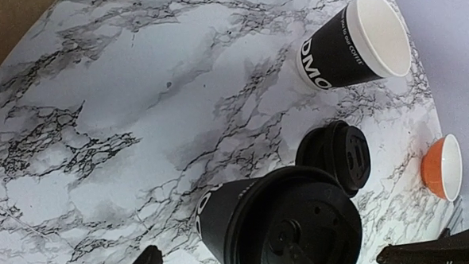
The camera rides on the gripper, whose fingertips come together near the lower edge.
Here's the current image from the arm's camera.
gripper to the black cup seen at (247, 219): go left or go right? With respect to the fingers, the black cup seen at (247, 219) is located on the right.
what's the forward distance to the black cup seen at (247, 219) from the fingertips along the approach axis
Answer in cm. The remaining forward travel before the fingers are even with the black cup seen at (247, 219) is 3.2 centimetres.
